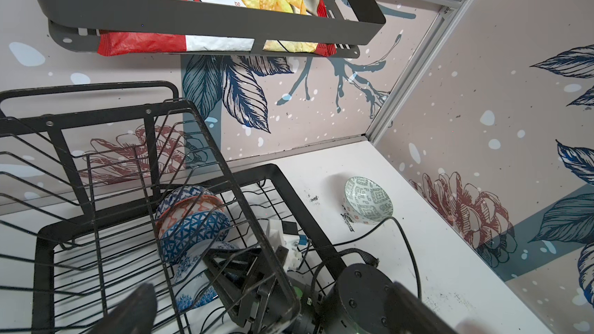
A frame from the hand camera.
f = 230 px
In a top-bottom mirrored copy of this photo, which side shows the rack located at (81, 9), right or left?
Left.
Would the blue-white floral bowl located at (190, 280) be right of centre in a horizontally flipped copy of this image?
Yes.
